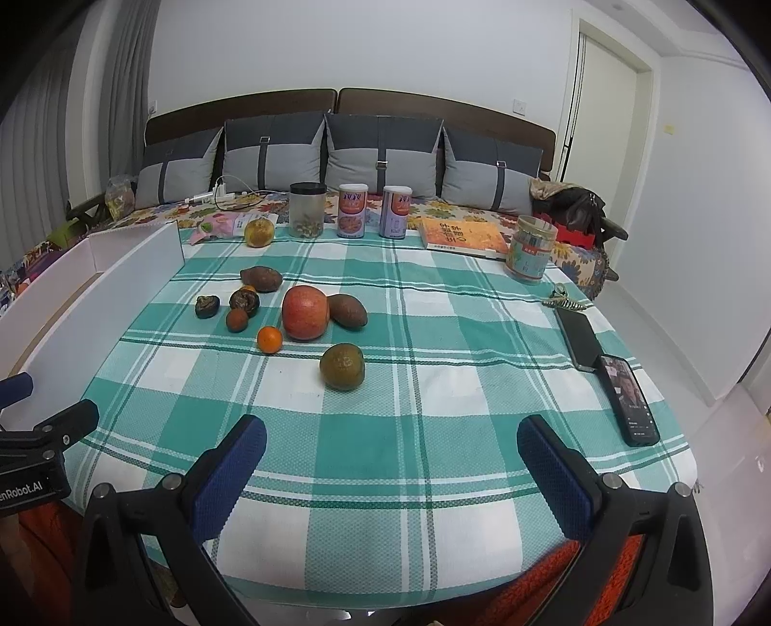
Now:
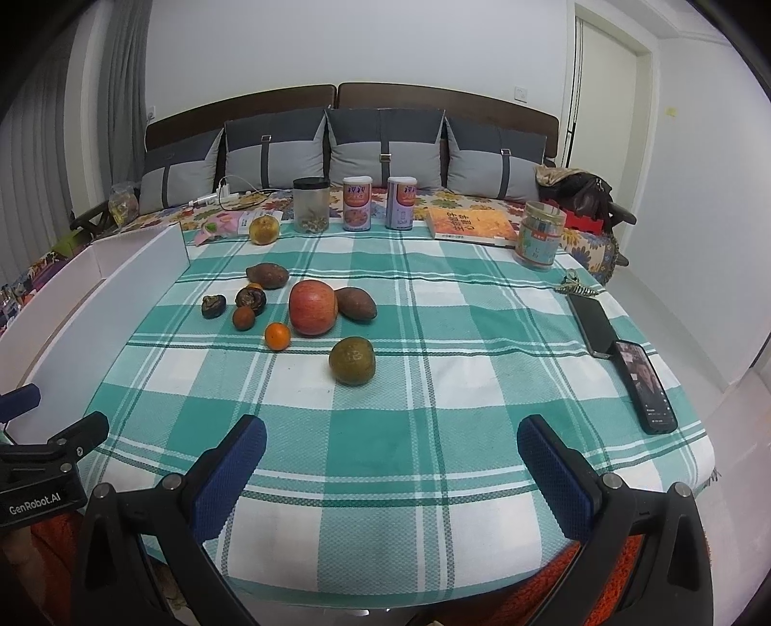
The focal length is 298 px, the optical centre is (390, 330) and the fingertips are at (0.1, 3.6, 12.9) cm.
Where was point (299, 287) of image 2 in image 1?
[292, 292]
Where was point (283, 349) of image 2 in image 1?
[275, 353]
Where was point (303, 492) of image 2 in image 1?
[292, 492]
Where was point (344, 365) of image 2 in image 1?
[334, 370]
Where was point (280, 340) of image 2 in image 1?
[272, 344]
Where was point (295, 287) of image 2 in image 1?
[288, 292]
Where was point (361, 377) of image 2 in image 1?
[351, 383]
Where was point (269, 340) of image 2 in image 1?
[262, 343]
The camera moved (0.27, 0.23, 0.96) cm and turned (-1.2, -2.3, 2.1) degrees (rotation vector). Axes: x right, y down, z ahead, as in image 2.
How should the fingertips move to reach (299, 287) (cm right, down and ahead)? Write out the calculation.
Match in image 1: (292, 292)
Lens distortion: small
Without the rotation = (292, 292) rotated by (1.2, 2.3, -2.1) degrees = (303, 290)
Parallax in x = 303 - 299 = 4 px, too small to triangulate
Depth by eye ≈ 33.4 cm
Right of the camera ≈ -10.6 cm
Down from the camera ≈ -5.1 cm
From the fingertips = (right, down, depth) - fingertips = (-10.6, -5.1, 33.4) - (0.1, 3.6, 12.9) = (-10.7, -8.7, 20.5) cm
Is that point where the fingertips would close? no
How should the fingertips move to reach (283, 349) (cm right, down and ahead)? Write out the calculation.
Match in image 1: (275, 353)
Lens distortion: small
Without the rotation = (275, 353) rotated by (1.2, 2.3, -2.1) degrees = (289, 350)
Parallax in x = 289 - 283 = 6 px, too small to triangulate
Depth by eye ≈ 33.9 cm
Right of the camera ≈ -12.7 cm
Down from the camera ≈ 2.3 cm
From the fingertips = (right, down, depth) - fingertips = (-12.7, 2.3, 33.9) - (0.1, 3.6, 12.9) = (-12.8, -1.3, 21.0) cm
Is that point where the fingertips would close? no
